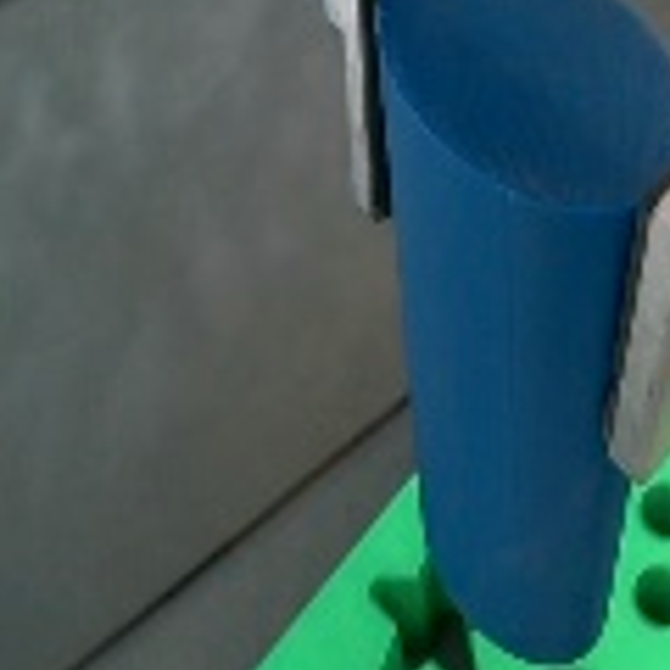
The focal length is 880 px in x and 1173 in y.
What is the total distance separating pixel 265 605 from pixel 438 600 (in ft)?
0.286

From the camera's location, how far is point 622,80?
0.128 m

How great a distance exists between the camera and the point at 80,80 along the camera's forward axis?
0.422 m

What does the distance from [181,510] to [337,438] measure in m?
0.082

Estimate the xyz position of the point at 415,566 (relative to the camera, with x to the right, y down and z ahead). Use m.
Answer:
(0.034, 0.072, 0.359)

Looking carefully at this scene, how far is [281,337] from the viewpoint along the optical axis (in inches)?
17.54

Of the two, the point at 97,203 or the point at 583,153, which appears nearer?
the point at 583,153

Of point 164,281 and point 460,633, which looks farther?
point 164,281

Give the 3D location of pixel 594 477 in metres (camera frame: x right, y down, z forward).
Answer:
(0.045, 0.018, 0.145)

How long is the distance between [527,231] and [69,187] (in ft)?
1.106

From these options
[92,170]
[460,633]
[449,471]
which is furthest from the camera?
[92,170]

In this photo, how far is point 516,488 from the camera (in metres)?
0.146

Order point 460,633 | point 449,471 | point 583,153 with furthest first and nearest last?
1. point 460,633
2. point 449,471
3. point 583,153

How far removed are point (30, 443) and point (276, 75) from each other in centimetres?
17.3

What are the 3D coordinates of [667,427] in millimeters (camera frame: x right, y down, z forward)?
(50, 10, 127)

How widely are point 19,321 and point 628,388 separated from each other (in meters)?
0.340

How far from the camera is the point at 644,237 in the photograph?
11.1 centimetres

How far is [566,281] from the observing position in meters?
0.120

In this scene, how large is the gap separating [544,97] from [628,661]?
0.241 m

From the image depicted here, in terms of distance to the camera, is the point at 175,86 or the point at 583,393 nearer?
the point at 583,393

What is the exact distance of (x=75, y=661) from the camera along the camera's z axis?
1.360ft

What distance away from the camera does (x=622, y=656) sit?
1.051ft

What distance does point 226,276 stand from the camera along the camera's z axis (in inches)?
17.24
